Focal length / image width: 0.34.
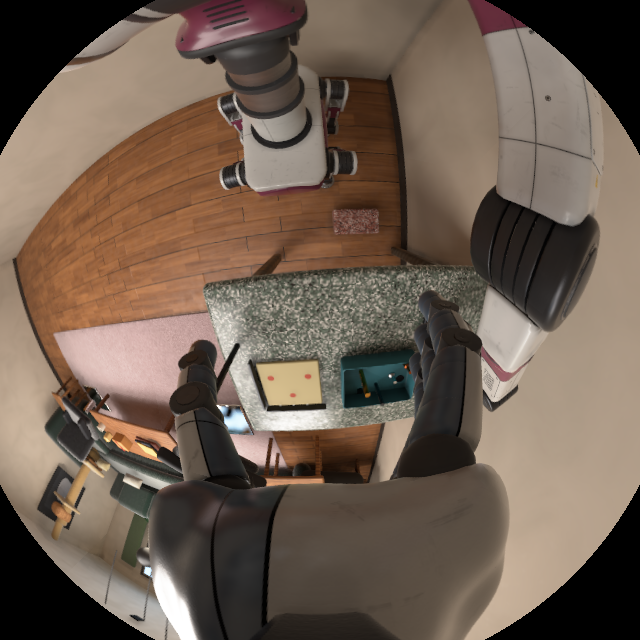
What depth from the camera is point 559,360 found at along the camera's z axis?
0.262 m

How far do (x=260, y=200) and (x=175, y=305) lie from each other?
947 millimetres

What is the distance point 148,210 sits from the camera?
101.0 cm

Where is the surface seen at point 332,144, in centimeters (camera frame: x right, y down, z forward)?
(7.0, -97.9, 93.2)

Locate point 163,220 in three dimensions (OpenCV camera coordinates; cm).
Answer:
(-102.7, -65.3, 105.8)

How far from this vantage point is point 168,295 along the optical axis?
1.292m

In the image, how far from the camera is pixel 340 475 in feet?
6.090

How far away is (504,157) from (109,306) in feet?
7.724

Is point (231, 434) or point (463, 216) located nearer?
point (463, 216)

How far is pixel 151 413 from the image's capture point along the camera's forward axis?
1.883 m

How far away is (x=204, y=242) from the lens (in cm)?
115.4

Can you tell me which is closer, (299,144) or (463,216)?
(299,144)

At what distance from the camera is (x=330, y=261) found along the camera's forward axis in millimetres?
1246

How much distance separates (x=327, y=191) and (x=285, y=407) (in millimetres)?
1089

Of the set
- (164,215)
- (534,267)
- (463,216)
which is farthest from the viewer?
(164,215)

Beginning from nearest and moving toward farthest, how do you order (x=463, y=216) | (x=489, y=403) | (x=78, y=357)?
(x=489, y=403) → (x=463, y=216) → (x=78, y=357)

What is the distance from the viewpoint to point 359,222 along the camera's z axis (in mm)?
1073

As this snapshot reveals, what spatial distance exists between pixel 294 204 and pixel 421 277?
35.18 inches

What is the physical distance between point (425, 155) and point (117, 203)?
6.556 ft

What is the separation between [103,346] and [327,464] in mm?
2964

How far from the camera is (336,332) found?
562mm

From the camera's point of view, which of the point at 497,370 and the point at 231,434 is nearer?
the point at 497,370

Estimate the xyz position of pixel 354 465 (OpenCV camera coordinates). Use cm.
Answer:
(45.1, 190.4, 237.3)
